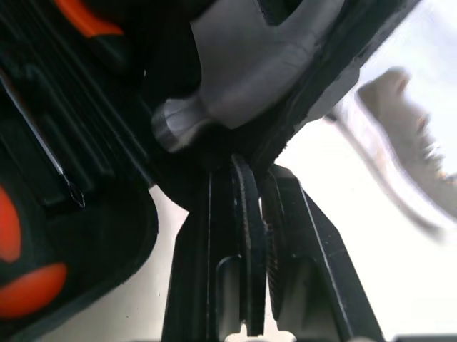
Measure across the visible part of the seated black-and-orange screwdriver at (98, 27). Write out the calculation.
Real size ≈ 1.3 cm
Endpoints: (84, 40), (107, 20)
Size in pixels = √((107 - 84)² + (40 - 20)²) = 30 px
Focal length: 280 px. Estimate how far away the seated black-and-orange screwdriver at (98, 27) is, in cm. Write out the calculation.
Depth = focal length · real size / size in pixels = 280 · 1.3 / 30 = 12.1 cm
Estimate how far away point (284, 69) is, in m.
0.068
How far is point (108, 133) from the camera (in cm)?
11.8
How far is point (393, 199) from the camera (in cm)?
38.2
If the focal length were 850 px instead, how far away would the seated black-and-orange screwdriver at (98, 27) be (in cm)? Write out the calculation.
Depth = focal length · real size / size in pixels = 850 · 1.3 / 30 = 36.8 cm
